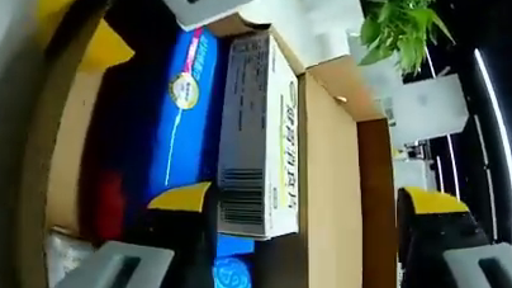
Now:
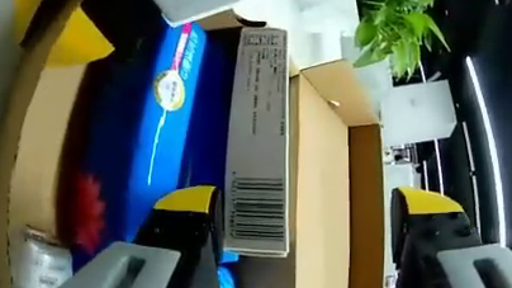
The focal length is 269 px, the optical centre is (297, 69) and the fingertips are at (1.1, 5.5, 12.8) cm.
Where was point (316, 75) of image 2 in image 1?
[321, 72]
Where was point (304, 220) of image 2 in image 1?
[316, 215]
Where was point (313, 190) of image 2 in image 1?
[324, 185]
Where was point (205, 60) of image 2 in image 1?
[217, 61]
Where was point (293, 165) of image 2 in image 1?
[302, 160]
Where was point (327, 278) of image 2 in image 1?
[341, 272]
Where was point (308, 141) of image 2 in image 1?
[317, 137]
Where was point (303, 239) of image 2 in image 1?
[315, 233]
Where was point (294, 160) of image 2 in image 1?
[303, 155]
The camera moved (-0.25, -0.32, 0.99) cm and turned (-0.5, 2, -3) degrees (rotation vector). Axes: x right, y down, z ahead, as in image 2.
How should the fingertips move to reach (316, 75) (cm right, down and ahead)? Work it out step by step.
Same point in image 1: (321, 72)
Lens distortion: small
With the camera's turn undone = (321, 72) rotated by (0.5, -2, 3) degrees = (311, 71)
Disparity in x = 311 - 316 = -5 px, too small to triangulate
Depth ~ 21.6 cm
Right of the camera = (x - centre x) * depth / focal length = (316 - 297) * 21.6 / 269 = 1.5 cm
Down from the camera = (y - centre y) * depth / focal length = (75 - 69) * 21.6 / 269 = 0.5 cm
From the fingertips = (right, down, depth) - fingertips = (1.5, 0.5, 21.6) - (1.1, 5.5, 12.8) = (0.4, -5.0, 8.8) cm
Between the fingers? no
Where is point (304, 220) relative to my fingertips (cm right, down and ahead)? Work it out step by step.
Same point in image 1: (316, 215)
Lens distortion: too large to triangulate
Depth ~ 16.3 cm
Right of the camera ~ 0.5 cm
Down from the camera ~ 10.3 cm
From the fingertips = (right, down, depth) - fingertips = (0.5, 10.3, 16.3) - (1.1, 5.5, 12.8) = (-0.6, 4.8, 3.5) cm
Between the fingers? no
